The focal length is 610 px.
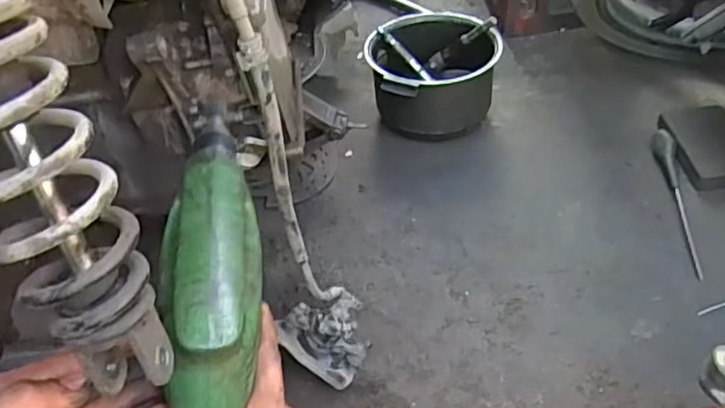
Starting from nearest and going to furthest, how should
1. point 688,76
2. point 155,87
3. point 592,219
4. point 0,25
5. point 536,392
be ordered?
point 0,25 < point 155,87 < point 536,392 < point 592,219 < point 688,76

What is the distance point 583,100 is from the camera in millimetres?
1151

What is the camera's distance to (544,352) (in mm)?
808

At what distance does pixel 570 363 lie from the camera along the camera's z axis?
794 millimetres

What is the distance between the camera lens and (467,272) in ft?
2.96

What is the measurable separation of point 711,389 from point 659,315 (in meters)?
0.39

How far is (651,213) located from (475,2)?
72.8 cm

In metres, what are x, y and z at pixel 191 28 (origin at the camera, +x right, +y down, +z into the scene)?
(-0.151, -0.156, 0.549)

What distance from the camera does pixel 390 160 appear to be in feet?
3.52

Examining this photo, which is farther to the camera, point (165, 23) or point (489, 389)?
point (489, 389)

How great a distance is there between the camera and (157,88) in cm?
53.1

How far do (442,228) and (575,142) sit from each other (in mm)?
315

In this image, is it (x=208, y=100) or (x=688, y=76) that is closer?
(x=208, y=100)

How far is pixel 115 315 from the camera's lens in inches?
10.25

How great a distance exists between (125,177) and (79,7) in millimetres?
164

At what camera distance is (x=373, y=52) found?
3.603 ft

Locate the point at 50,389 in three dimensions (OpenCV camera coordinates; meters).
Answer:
(-0.139, 0.083, 0.284)

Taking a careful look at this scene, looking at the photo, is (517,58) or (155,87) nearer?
(155,87)

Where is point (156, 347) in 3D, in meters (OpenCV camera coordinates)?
(-0.095, 0.066, 0.289)

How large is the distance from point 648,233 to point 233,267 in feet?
2.50

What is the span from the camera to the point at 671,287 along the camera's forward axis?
857 millimetres

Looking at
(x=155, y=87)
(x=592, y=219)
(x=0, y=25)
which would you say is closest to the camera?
(x=0, y=25)

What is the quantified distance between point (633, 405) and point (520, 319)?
0.583ft
